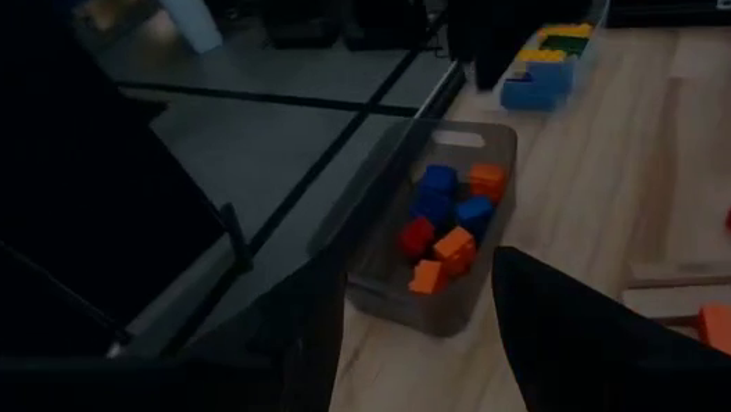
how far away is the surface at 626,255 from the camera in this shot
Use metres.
0.377 m.
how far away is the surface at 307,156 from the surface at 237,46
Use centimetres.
173.2 cm.
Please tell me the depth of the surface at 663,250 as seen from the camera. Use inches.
14.5 in.
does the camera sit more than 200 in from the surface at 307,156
No.
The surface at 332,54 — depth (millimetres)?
2791 mm.
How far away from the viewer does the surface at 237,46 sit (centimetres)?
338.5 cm.
